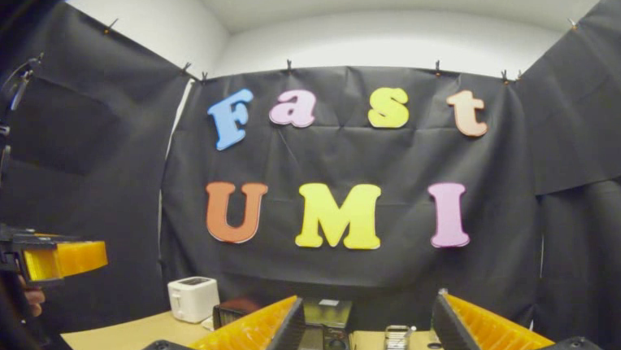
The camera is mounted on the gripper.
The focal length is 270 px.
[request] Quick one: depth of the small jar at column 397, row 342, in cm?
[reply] 56.7 centimeters
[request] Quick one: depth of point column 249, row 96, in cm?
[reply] 139.0 centimeters
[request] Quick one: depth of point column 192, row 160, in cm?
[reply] 132.2 centimeters
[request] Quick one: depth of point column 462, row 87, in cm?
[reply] 117.8 centimeters
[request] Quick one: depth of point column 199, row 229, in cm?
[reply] 118.9 centimeters
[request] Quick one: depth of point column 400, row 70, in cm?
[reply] 129.4 centimeters
